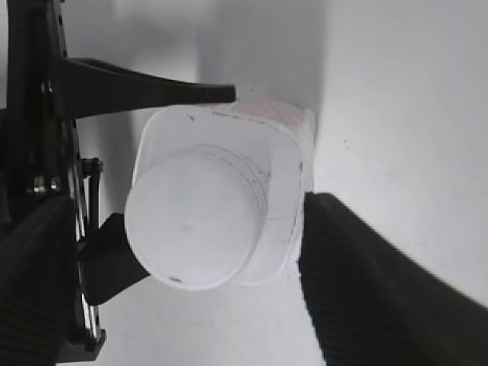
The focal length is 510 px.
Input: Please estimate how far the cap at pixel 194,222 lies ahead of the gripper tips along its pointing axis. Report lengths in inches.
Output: Approximately 0.7 in.
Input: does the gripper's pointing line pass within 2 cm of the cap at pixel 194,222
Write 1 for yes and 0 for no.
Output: 1
